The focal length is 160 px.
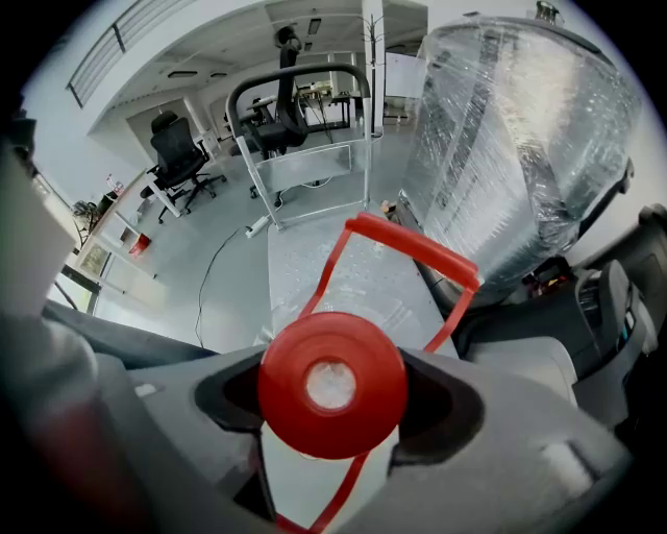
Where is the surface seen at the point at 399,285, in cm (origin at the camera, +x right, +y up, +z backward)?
(26.5, -6.0, -58.7)

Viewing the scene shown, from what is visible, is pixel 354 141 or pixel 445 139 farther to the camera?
pixel 354 141

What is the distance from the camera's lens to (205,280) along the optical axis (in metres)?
0.896

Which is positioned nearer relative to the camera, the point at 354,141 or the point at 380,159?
the point at 354,141

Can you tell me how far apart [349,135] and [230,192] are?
169.3 centimetres

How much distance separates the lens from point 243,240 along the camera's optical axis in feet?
3.317

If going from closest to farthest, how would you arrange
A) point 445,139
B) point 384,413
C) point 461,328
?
point 384,413, point 445,139, point 461,328

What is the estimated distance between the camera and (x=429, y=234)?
1.771 ft

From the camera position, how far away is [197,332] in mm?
740

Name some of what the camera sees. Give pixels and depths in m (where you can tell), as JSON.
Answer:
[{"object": "large film-wrapped drum", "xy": [515, 146]}, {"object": "office chair", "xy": [178, 156]}, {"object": "cart", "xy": [301, 265], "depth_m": 0.662}, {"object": "water jug", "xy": [312, 482]}, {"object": "red cap", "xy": [330, 384]}]

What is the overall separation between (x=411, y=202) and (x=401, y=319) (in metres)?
0.500

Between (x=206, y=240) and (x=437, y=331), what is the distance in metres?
1.567

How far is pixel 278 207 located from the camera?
44.68 inches

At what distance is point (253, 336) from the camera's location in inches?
28.30

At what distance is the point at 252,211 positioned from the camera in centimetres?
114.2

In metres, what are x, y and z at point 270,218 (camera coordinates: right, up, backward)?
(-0.452, 0.378, -1.084)

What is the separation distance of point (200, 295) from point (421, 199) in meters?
1.325

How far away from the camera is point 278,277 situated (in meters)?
0.645
